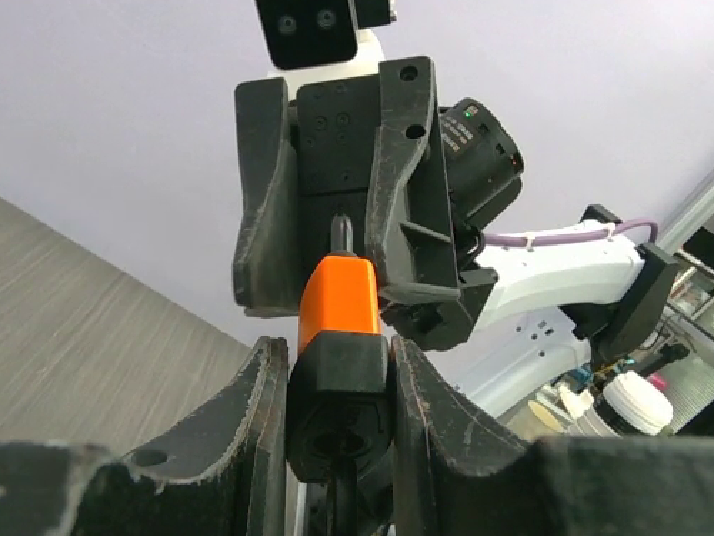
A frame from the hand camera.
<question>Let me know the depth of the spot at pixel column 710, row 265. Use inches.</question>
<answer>The spot at pixel column 710, row 265 sits about 35.3 in away.</answer>
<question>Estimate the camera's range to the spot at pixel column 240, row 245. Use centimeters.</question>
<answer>16.4 cm from the camera.</answer>
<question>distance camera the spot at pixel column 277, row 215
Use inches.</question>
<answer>Maybe 7.4 in.</answer>
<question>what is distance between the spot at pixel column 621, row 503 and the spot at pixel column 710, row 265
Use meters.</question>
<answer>About 1.027 m.</answer>
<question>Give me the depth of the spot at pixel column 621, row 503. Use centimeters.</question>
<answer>About 3.2 cm from the camera.</answer>
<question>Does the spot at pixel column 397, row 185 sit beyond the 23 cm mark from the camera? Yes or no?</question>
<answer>No</answer>
